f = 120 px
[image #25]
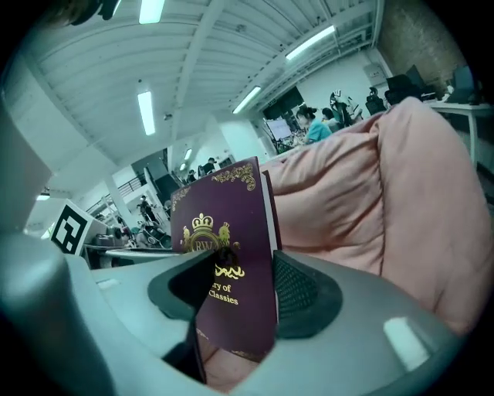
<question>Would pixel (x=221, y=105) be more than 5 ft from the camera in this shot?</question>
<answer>Yes</answer>
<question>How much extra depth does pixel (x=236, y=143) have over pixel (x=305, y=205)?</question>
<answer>Roughly 11.7 ft</answer>
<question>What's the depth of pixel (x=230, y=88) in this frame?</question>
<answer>Roughly 8.4 ft</answer>
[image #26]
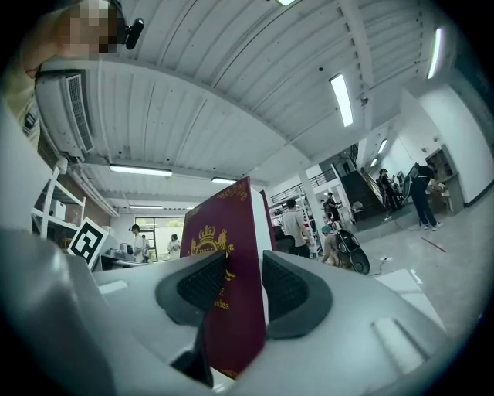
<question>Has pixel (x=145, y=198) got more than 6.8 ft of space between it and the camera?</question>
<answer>Yes</answer>
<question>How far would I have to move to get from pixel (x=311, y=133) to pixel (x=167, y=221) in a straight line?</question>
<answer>Roughly 22.3 ft</answer>
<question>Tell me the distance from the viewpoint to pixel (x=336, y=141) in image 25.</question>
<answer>Roughly 0.6 ft</answer>
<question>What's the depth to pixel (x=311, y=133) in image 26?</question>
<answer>Roughly 7.8 ft</answer>
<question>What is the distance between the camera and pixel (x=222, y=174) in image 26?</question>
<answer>Roughly 11.3 ft</answer>
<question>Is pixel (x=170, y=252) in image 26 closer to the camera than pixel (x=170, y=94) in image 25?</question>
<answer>No</answer>
